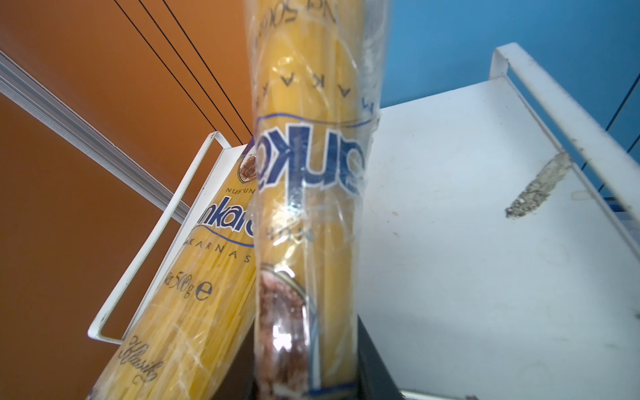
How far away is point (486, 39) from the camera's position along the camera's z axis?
0.857 ft

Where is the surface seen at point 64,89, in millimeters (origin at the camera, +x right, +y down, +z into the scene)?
(-525, -212, 439)

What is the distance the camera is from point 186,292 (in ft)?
0.412

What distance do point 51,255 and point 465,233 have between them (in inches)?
29.54

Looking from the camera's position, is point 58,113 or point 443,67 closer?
point 443,67

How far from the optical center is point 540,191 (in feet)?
0.404

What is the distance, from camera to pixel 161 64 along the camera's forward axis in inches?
14.04

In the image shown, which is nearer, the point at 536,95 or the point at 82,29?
the point at 536,95

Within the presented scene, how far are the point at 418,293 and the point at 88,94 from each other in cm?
65.7

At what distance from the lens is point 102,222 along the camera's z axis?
0.551m

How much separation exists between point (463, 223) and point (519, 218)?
0.025m

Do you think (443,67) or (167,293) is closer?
(167,293)

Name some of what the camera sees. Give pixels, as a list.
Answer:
- gripped ankara pack (311,173)

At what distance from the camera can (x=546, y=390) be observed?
3.36 inches

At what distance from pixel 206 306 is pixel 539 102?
0.210m

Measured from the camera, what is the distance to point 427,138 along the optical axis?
17.3cm

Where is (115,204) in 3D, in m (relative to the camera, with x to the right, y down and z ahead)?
(-0.540, 0.012, 0.578)

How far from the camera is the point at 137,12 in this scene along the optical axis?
0.301m
